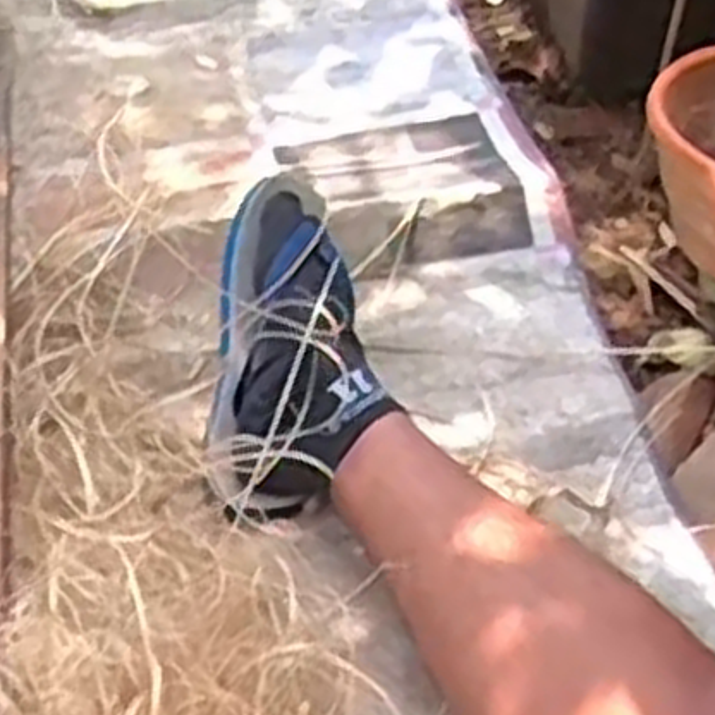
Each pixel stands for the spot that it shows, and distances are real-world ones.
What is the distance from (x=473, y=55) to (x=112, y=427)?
547 mm

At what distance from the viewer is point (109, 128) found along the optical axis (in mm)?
1220

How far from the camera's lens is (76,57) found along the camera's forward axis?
1.307m

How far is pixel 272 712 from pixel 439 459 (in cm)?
18.9

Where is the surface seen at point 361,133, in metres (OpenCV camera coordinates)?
(0.004, -0.206, 1.213)

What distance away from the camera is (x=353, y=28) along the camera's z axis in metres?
1.341

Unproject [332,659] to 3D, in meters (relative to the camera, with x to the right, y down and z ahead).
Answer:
(-0.014, 0.180, 0.816)

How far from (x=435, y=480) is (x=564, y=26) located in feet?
1.939

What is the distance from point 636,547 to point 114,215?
1.684 feet

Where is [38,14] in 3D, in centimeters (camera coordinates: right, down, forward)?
(-32.2, -34.7, 134.8)

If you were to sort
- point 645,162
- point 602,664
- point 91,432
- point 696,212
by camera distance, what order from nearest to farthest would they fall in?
1. point 602,664
2. point 91,432
3. point 696,212
4. point 645,162

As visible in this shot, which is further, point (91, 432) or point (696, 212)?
point (696, 212)

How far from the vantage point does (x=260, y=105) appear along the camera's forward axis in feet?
4.124

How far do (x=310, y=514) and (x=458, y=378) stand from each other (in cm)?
17.2

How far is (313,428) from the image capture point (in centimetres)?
88.3

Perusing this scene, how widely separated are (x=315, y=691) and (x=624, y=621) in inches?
7.94

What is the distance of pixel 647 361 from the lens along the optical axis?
41.41 inches

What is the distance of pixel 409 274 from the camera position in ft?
3.647

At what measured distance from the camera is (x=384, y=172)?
46.66 inches

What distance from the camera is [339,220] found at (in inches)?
42.73

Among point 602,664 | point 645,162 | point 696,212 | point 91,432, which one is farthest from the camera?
point 645,162

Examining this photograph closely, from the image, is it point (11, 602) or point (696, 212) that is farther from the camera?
point (696, 212)

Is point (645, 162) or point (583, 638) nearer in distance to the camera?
point (583, 638)
